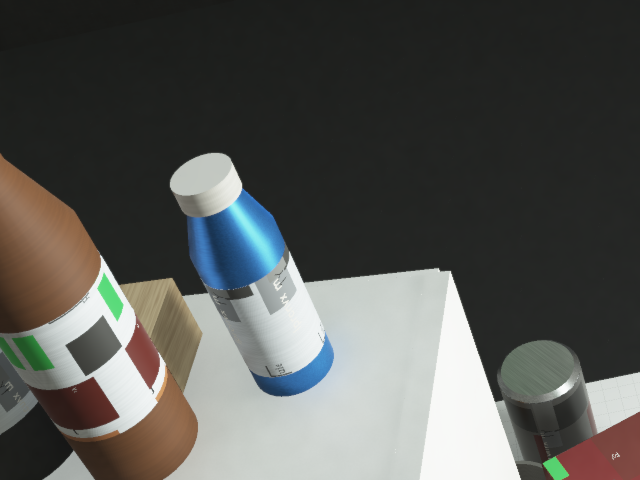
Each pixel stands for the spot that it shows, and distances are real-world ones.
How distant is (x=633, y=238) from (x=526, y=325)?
28.6cm

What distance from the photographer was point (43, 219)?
47.1 cm

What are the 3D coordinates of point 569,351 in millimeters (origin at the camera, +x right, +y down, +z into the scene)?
(198, 88, 888)

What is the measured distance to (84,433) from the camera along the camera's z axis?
525mm

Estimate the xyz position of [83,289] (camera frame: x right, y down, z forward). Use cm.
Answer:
(-10.3, 2.2, 48.6)

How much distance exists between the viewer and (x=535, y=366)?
887mm

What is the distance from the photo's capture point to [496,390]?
198.0cm

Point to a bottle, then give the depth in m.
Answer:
(251, 278), 0.517 m

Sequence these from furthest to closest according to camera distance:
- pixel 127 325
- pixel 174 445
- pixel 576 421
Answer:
pixel 576 421 > pixel 174 445 > pixel 127 325

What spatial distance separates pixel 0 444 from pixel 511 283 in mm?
1700

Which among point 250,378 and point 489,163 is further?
point 489,163

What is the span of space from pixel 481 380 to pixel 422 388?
106mm

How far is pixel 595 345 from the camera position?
198.5 centimetres

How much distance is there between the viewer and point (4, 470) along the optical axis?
56.7 cm

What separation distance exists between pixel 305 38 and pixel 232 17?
0.357m

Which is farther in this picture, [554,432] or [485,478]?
[554,432]

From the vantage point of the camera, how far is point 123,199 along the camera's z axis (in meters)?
2.852

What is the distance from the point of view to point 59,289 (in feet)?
1.563
